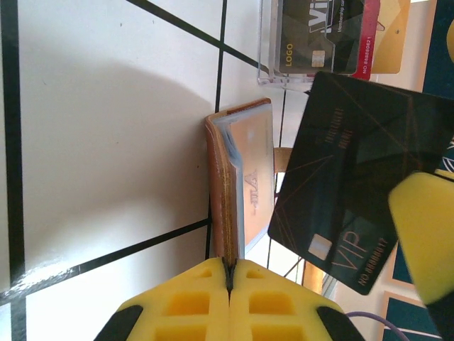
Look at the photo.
<question>Were the black card near (355,163) moved across to the gripper's other side, would it appear right of the gripper in the image?
a: yes b: no</question>
<answer>b</answer>
<question>If this photo were printed mirror-reversed across a two-page spread, which page would the black card near (355,163) be on, left or right?
a: left b: right</question>
<answer>a</answer>
